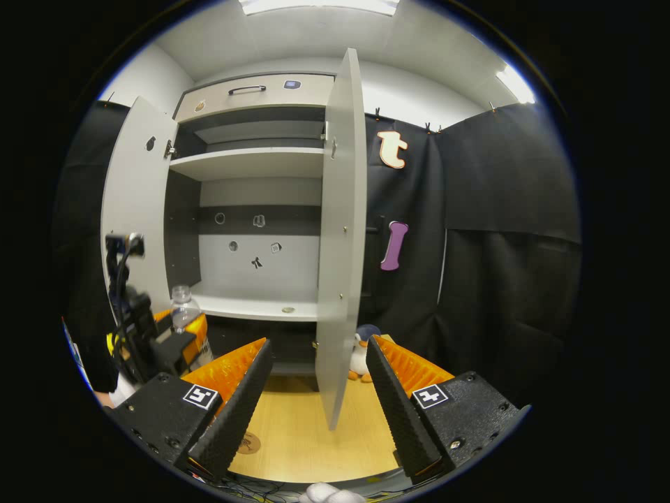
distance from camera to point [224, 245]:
708 mm
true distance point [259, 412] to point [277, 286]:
526 mm
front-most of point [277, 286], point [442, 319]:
point [277, 286]
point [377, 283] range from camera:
1119 mm
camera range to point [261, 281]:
750 mm
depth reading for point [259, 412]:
387 mm
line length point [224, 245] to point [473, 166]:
1308 mm
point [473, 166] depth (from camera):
852 mm
